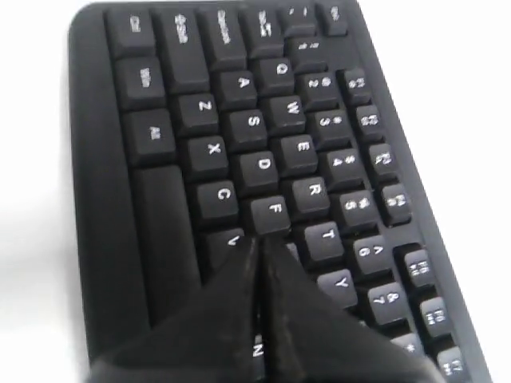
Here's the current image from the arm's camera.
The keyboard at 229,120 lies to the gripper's left.
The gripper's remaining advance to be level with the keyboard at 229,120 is 5.9 cm.
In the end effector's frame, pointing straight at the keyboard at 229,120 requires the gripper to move up.
